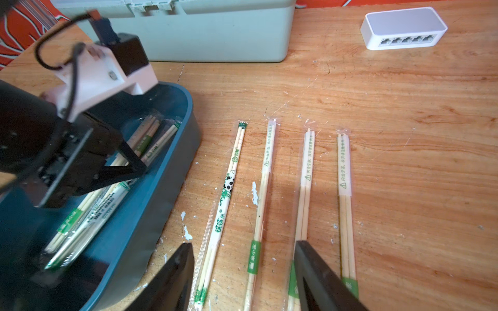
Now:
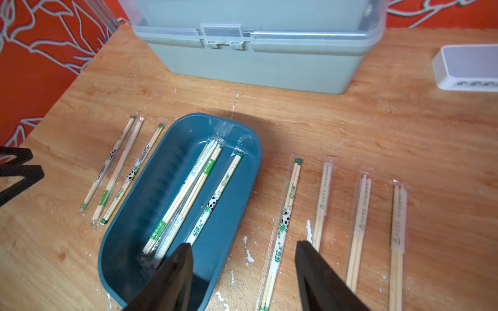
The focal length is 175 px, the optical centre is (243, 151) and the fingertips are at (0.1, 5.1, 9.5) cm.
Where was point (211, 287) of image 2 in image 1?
[108, 272]
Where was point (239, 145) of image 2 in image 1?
[177, 116]
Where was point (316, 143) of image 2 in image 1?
[261, 107]
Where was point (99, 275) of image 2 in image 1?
out of view
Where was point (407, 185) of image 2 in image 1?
[349, 133]
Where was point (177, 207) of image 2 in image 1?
[100, 191]
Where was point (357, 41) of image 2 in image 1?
out of view
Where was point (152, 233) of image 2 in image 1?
[62, 225]
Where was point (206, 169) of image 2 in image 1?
[139, 146]
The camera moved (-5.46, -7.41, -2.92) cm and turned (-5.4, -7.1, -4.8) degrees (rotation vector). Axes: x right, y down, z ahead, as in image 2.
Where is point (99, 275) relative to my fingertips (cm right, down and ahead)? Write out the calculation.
Match in image 1: out of view, so can't triangulate
Depth by eye ~ 21.3 cm
Right of the camera ~ -17.6 cm
Down from the camera ~ 14.2 cm
Offset = (right, down, depth) - fingertips = (-17.6, 14.2, 21.3) - (0.1, 5.1, 9.5) = (-17.7, 9.1, 11.8) cm
Between the fingers? no
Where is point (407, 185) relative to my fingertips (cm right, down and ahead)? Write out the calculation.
Match in image 1: (349, 133)
Lens distortion: small
With the camera's turn undone = (349, 133) rotated by (5.4, 7.1, 4.8) degrees = (385, 125)
Shift in y = 125 - 185 = -60 px
Pixels from centre = 125 - 151 = -26 px
Depth = (focal length * move down - pixels from centre * move ahead) / shift = (175 * (-7.41) - (-26) * (-2.92)) / (-60) = (-1296.75 - 75.92) / (-60) = -1372.67 / (-60) = 22.9 cm
Right of the camera ~ 21.6 cm
Down from the camera ~ 4.2 cm
Offset = (right, down, depth) - fingertips = (21.6, 4.2, 22.9) - (0.1, 5.1, 9.5) = (21.5, -0.9, 13.4) cm
Between the fingers? no
